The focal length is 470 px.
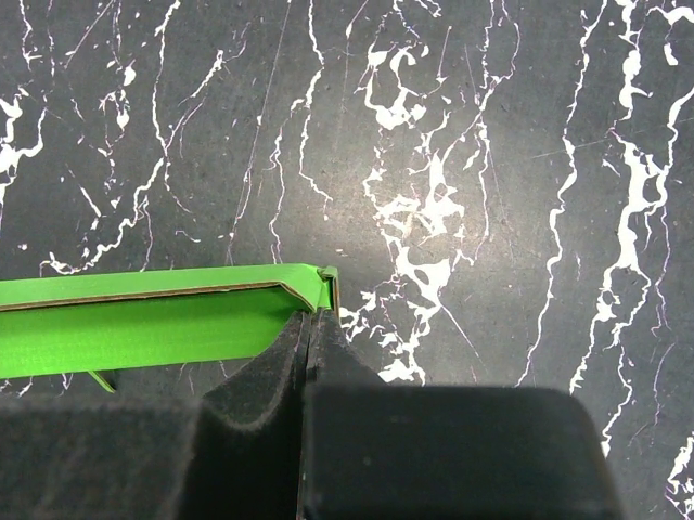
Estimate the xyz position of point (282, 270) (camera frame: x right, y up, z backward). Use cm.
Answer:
(-2.1, -0.3, -15.2)

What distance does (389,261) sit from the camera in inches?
9.27

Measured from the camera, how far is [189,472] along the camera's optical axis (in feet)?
0.11

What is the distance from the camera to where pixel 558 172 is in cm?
23.7

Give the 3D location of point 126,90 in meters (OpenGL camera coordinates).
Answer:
(-0.111, 0.085, -0.233)

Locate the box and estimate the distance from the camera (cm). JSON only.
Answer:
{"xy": [125, 320], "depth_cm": 15.3}

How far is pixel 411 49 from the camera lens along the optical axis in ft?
0.77

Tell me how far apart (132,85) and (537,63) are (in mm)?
203

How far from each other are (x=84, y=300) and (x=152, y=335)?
24 mm

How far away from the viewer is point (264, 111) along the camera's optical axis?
0.768 feet

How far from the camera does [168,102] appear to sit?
23.3 centimetres

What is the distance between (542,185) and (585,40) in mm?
76

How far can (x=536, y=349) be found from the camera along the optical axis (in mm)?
237

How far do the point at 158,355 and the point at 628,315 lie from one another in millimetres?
220

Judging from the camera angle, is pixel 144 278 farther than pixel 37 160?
No

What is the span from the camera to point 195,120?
23.3 centimetres

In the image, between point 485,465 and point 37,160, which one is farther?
point 37,160

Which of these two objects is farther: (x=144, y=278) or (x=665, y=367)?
(x=665, y=367)
